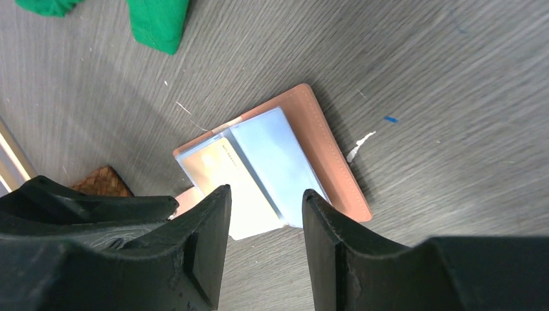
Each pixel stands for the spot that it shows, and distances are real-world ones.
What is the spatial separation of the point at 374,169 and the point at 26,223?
22.8 centimetres

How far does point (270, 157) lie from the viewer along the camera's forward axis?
0.20 m

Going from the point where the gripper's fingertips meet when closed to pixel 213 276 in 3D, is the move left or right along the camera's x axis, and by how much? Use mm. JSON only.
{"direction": "left", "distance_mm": 18}

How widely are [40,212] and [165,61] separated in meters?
0.16

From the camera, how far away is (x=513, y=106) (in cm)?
13.4

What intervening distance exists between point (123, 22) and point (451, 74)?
0.768 feet

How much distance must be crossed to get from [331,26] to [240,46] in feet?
0.20

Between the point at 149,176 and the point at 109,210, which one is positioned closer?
the point at 109,210

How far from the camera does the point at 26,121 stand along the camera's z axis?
0.40 metres

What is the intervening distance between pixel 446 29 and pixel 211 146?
166 millimetres

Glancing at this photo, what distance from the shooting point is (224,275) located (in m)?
0.35

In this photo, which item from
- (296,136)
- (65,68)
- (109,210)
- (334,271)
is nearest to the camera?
(334,271)

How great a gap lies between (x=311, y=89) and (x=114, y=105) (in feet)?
0.70

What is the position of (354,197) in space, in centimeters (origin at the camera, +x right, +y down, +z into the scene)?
(5.6, 2.6, 18.9)

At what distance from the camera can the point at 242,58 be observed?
189 millimetres

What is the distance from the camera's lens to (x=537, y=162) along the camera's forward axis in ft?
0.46

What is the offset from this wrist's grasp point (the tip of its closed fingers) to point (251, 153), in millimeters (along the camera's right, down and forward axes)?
(-12, -22, 59)

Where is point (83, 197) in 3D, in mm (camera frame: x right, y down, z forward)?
(-158, 33, 234)

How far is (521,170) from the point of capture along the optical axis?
146mm

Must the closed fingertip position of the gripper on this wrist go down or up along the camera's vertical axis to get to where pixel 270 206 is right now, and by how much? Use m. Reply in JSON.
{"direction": "down", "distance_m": 0.020}

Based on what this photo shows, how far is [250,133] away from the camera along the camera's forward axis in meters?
0.20

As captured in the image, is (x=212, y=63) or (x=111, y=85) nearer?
(x=212, y=63)

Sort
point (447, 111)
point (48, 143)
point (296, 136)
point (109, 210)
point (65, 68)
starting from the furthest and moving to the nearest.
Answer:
point (48, 143), point (65, 68), point (109, 210), point (296, 136), point (447, 111)

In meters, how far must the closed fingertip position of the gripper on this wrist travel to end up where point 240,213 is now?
0.10

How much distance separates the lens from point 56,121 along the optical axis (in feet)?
1.17

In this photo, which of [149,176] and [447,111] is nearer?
[447,111]

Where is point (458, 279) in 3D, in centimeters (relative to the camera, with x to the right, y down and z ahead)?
(2.1, 1.4, 3.2)
